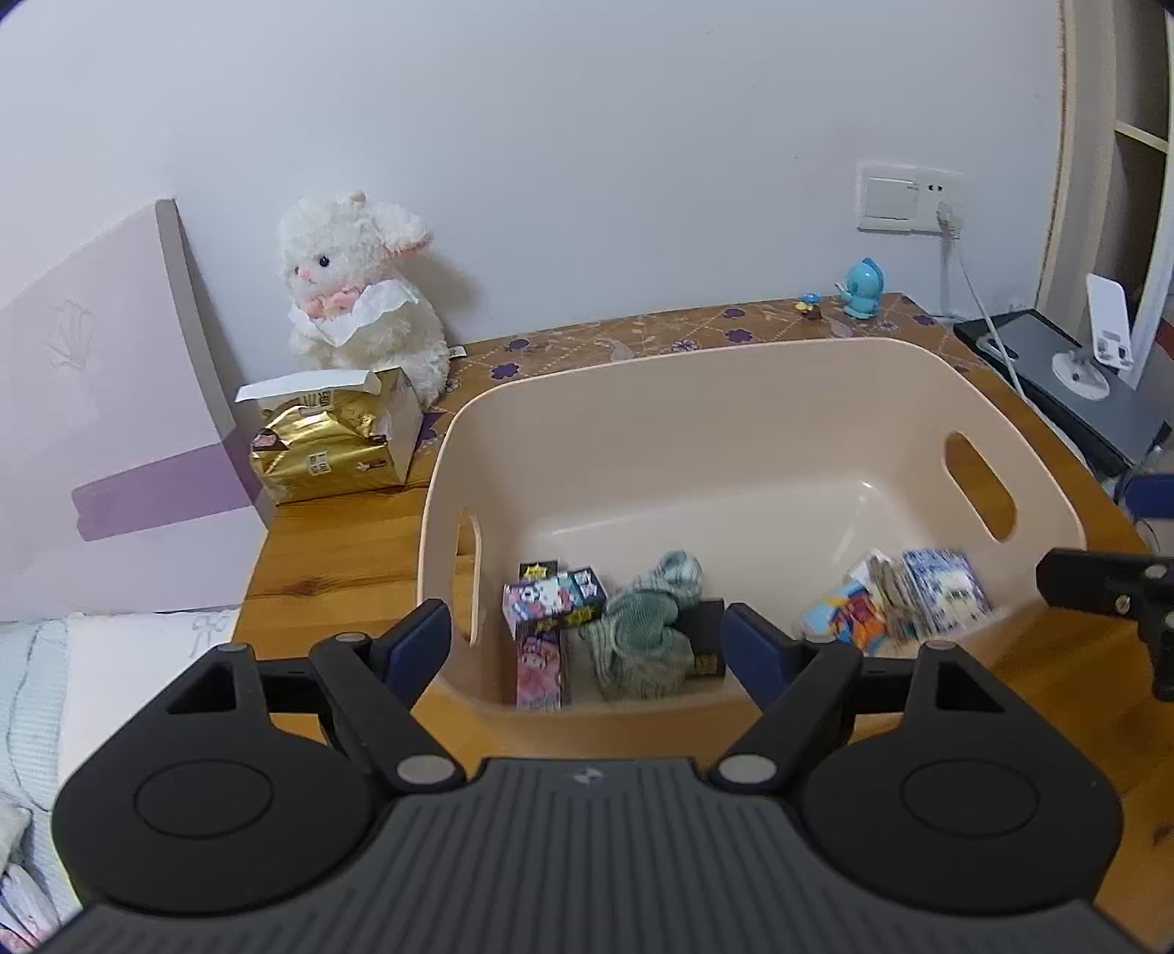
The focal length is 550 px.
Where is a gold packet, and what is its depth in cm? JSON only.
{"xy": [340, 432], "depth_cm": 42.1}
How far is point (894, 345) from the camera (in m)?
0.305
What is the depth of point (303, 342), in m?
0.460
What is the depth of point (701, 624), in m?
0.267
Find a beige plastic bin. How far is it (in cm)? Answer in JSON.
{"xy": [772, 461], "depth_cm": 36.1}
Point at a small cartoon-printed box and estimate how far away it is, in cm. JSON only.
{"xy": [572, 597], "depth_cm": 28.2}
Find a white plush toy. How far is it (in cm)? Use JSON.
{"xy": [356, 312], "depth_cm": 44.3}
